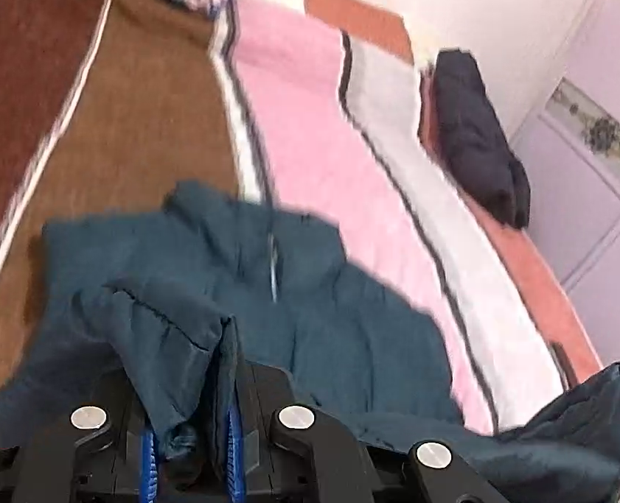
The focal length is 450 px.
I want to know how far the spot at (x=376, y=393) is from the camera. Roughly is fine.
45 cm
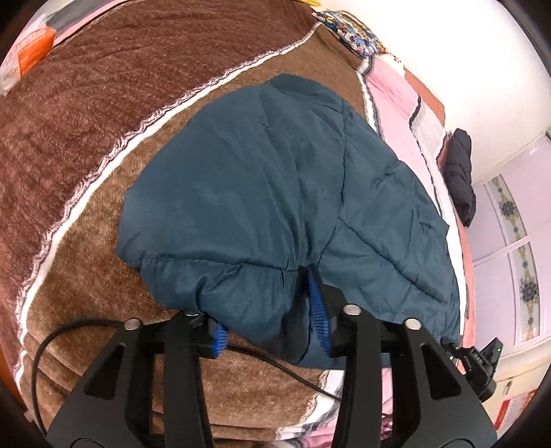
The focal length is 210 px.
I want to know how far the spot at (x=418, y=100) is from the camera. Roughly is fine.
87 cm
